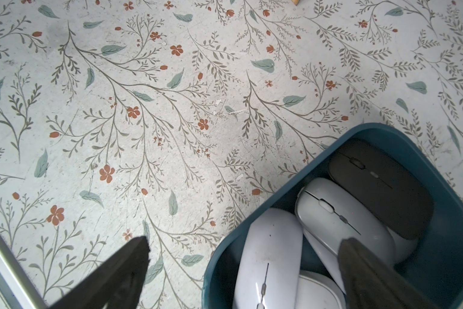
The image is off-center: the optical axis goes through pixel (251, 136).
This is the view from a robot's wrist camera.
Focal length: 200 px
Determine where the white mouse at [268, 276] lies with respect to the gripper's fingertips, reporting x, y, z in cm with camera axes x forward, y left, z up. (9.4, -2.0, -7.4)
